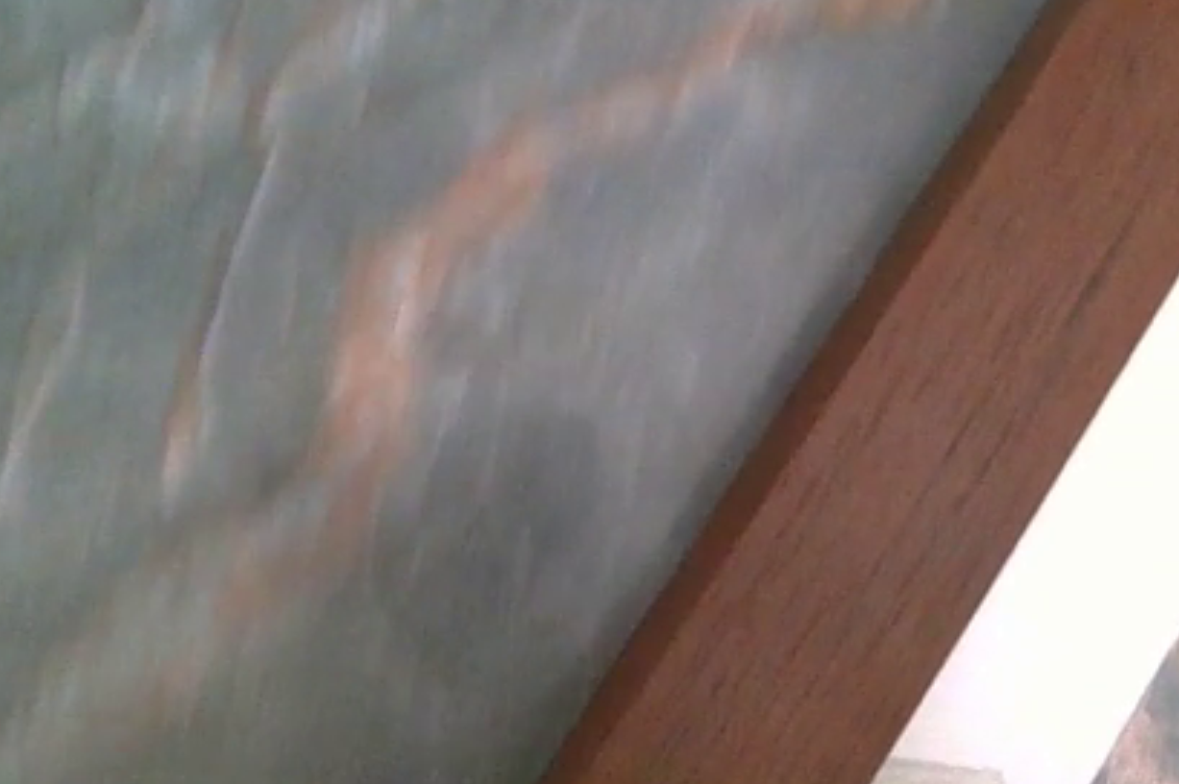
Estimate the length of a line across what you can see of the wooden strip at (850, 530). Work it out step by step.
Physical span ≈ 2.3 cm
Endpoints: (746, 466), (972, 606)
Span in the image = √((972 − 746)² + (606 − 466)²) = 266 px
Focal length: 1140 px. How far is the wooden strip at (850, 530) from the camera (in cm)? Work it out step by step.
Distance from the camera = focal length × physical span / span in the image = 1140 × 2.3 / 266 = 9.9 cm
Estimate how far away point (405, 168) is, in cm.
9.8
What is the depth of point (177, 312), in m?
0.094
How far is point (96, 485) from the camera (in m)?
0.093
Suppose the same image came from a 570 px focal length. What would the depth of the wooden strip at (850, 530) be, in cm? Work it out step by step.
Distance from the camera = focal length × physical span / span in the image = 570 × 2.3 / 266 = 4.9 cm
